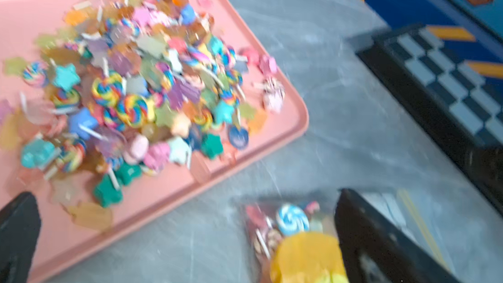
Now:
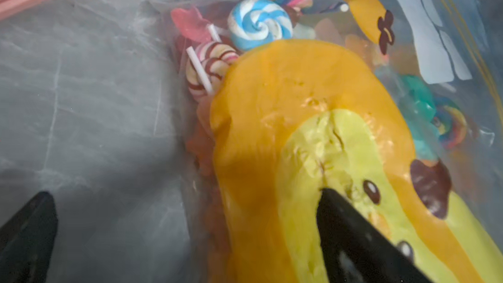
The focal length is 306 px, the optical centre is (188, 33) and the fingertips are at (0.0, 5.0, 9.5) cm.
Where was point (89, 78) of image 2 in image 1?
[206, 243]
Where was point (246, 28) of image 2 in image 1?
[285, 222]
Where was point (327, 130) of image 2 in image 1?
out of view
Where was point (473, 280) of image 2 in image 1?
out of view
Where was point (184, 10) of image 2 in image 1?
[252, 207]
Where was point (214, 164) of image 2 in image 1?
out of view
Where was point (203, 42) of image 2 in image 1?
[263, 227]
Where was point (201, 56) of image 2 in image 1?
[263, 236]
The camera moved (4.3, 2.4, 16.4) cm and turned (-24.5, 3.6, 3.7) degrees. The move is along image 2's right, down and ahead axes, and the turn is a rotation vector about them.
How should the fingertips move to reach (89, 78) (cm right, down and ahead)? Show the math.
In image 1: (206, 243)
Lens distortion: small
With the camera's turn undone = (206, 243) rotated by (24.5, -3.6, -3.7) degrees = (193, 86)
Disparity in x = 193 − 89 = 104 px
Pixels from centre = 193 − 188 = 5 px
Depth = (focal length × move right − pixels from centre × move ahead) / disparity = (306 × 4.3 − 5 × 16.4) / 104 = (1315.8 − 82) / 104 = 1233.8 / 104 = 11.9 cm
Right of the camera ≈ -3.9 cm
Down from the camera ≈ 1.6 cm
From the fingertips = (right, down, depth) − fingertips = (-3.9, 1.6, 11.9) − (0.0, 5.0, 9.5) = (-3.9, -3.4, 2.4) cm
Between the fingers? no
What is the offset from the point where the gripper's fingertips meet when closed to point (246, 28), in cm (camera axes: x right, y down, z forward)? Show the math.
In image 1: (285, 222)
Lens distortion: small, but non-square pixels can throw off triangulation
Depth by eye ≈ 12.2 cm
Right of the camera = (x − centre x) × depth / focal length = (246 − 188) × 12.2 / 306 = 2.3 cm
Down from the camera = (y − centre y) × depth / focal length = (28 − 33) × 12.2 / 306 = -0.2 cm
From the fingertips = (right, down, depth) − fingertips = (2.3, -0.2, 12.2) − (0.0, 5.0, 9.5) = (2.3, -5.2, 2.7) cm
Between the fingers? no
